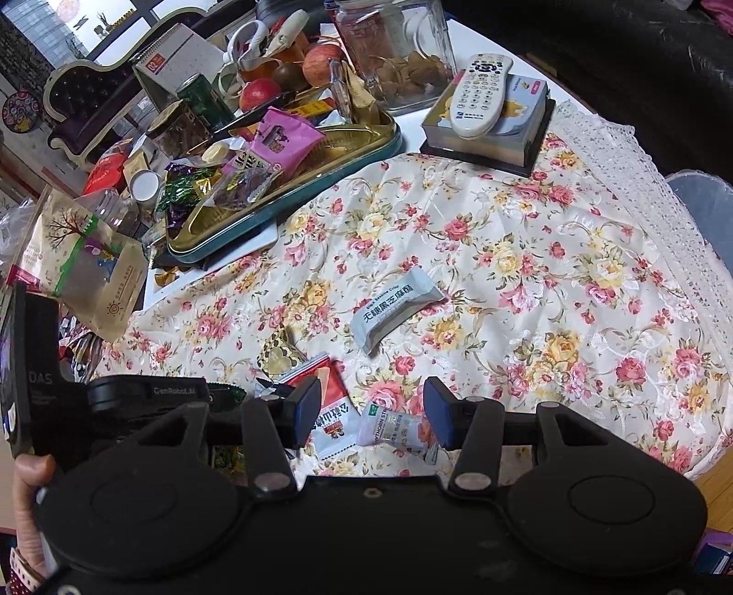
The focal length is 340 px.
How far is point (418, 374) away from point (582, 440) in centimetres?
19.4

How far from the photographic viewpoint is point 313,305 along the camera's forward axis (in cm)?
32.0

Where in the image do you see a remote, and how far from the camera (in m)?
[479, 94], 0.285 m

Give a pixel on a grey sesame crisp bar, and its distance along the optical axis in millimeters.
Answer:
(394, 311), 269 millimeters

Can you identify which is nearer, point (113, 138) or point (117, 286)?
point (117, 286)

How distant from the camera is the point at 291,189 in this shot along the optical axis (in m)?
0.341

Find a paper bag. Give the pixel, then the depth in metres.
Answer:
(92, 275), 0.360 metres

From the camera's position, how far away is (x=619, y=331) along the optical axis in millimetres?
218

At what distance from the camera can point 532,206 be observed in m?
0.283

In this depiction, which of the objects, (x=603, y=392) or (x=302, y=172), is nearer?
(x=603, y=392)

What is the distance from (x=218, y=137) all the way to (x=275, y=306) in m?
0.251

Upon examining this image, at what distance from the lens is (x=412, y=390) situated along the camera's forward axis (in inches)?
10.18

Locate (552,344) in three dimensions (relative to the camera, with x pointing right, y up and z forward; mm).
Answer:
(135, -33, 235)

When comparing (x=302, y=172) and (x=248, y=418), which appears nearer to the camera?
(x=248, y=418)

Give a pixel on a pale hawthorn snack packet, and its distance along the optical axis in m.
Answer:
(394, 430), 0.237 m

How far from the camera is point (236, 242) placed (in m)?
0.367

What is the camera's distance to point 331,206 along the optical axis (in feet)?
1.108

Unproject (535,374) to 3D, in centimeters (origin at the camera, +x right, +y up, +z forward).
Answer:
(12.0, -5.5, 23.1)

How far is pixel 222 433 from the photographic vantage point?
0.082m

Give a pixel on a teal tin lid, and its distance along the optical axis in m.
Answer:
(284, 206), 0.347 m

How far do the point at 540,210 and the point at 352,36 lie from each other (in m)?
0.297

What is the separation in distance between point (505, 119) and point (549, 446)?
32.4cm

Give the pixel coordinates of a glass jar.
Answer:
(399, 55)
